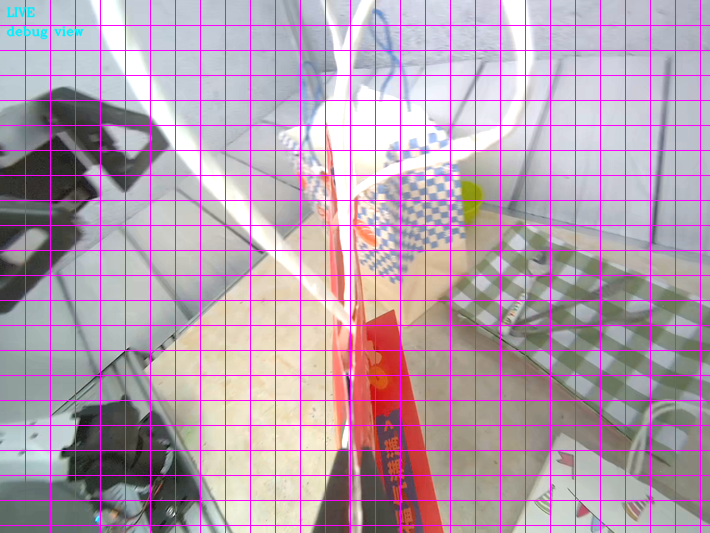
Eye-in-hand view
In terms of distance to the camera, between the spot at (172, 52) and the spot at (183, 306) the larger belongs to the spot at (183, 306).
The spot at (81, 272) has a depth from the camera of 546 mm.
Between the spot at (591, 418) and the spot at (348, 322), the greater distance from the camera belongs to the spot at (591, 418).
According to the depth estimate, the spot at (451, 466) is 361 mm from the camera.
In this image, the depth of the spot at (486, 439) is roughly 370 mm.
